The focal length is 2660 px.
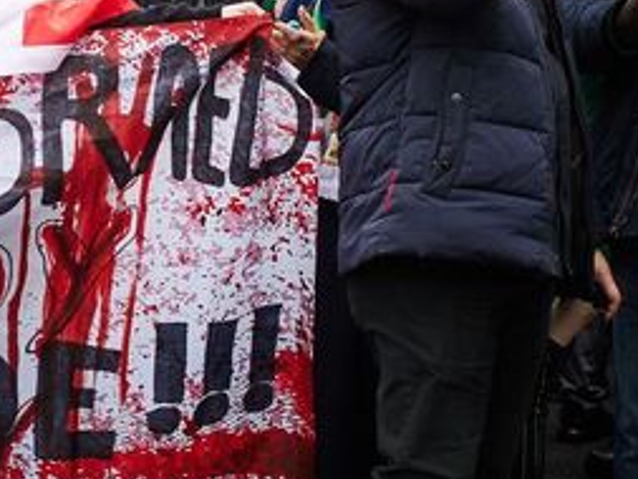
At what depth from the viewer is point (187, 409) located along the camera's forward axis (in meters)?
5.41

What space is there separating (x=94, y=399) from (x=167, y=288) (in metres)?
0.27

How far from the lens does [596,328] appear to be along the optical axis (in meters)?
7.94

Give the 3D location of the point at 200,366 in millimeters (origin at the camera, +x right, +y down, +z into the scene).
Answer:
(-241, 258, 5409)

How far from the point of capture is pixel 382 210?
15.8 feet

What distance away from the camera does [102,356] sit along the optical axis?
536cm

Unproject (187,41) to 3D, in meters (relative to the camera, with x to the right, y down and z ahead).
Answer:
(-0.27, -0.41, 5.45)

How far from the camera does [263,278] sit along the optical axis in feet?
17.9

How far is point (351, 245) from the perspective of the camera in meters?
4.86

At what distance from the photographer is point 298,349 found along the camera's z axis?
5.47 m

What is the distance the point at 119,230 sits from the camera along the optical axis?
211 inches

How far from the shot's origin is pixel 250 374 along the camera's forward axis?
5446mm

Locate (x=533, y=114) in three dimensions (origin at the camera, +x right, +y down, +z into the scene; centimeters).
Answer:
(38, -23, 489)
